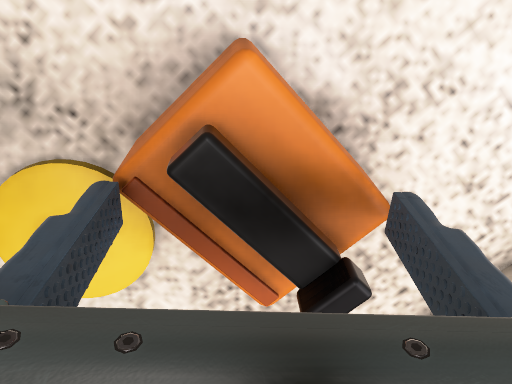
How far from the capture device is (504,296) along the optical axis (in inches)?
4.05

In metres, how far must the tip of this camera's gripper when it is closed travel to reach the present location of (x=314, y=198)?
0.029

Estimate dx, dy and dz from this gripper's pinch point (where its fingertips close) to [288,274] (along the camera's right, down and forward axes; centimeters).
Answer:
(1.4, 2.9, 0.7)

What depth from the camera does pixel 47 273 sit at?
0.104 metres

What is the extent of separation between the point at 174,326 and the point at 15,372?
25 mm

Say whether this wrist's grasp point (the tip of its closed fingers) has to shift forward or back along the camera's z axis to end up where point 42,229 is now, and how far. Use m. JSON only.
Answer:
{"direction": "back", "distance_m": 0.043}

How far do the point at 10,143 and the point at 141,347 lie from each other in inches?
7.53

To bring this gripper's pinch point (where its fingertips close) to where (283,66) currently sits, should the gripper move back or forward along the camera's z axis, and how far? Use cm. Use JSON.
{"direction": "forward", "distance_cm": 3.9}

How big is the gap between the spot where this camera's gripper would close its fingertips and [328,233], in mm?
42

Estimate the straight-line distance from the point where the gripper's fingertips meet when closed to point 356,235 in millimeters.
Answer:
54

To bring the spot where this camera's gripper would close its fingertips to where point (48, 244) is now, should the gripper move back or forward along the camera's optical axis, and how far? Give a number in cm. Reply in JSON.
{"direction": "back", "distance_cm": 5.0}

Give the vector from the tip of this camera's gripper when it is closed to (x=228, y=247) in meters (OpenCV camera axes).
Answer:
(-0.013, 0.020, 0.021)

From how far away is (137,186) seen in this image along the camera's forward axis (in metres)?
0.164

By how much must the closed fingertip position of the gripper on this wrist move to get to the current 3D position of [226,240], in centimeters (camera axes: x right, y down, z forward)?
(-1.4, 1.6, 1.9)

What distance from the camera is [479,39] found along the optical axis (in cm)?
20.3

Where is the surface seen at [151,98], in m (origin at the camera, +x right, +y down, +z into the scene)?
(-0.055, -0.049, 0.206)

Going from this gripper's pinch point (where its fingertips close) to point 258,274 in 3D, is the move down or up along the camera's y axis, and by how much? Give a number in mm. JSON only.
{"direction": "down", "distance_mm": 34}

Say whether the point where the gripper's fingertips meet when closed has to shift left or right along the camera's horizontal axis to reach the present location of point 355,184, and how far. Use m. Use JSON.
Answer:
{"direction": "right", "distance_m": 0.044}

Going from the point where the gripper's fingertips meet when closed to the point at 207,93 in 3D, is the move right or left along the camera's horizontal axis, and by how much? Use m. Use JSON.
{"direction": "left", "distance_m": 0.019}

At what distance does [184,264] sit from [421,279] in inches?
6.26
